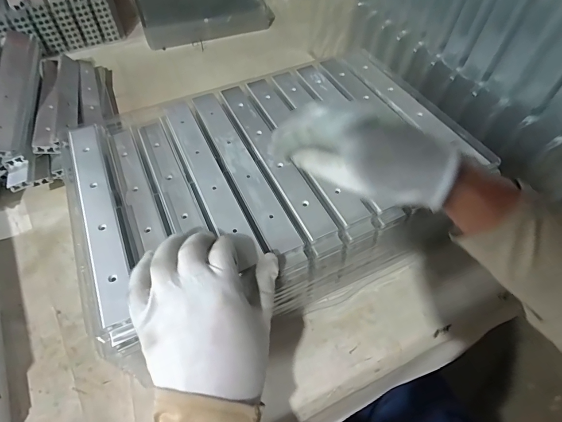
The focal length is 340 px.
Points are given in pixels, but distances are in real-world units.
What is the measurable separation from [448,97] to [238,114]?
11.17 inches

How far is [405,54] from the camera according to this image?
50.4cm

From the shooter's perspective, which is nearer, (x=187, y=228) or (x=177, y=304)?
(x=177, y=304)

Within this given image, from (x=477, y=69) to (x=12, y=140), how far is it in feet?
1.945

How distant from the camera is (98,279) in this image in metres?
0.301

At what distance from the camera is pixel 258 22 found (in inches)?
29.16

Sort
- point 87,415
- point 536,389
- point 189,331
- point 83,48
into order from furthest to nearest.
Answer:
point 536,389, point 83,48, point 87,415, point 189,331

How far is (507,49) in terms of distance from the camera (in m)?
0.392

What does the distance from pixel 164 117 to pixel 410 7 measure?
0.366m

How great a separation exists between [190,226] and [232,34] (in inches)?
21.86

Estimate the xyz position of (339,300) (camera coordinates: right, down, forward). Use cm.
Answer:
(7.1, 10.9, 41.5)

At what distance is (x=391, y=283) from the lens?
16.77 inches

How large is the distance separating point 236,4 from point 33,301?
0.673 m

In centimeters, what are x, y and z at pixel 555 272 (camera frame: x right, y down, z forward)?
(20.2, 4.6, 25.5)

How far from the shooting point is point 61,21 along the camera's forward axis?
25.86 inches

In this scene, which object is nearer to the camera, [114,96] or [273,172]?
[273,172]

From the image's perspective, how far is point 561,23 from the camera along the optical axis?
336mm

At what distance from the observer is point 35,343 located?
38.1 centimetres

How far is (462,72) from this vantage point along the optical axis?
17.34 inches

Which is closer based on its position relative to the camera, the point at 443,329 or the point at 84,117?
the point at 443,329

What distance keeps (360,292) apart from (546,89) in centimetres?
30.6

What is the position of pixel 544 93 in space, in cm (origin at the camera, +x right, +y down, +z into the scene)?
(29.1, -13.0, 38.4)

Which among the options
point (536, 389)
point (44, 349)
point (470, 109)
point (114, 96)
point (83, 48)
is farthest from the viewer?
point (536, 389)
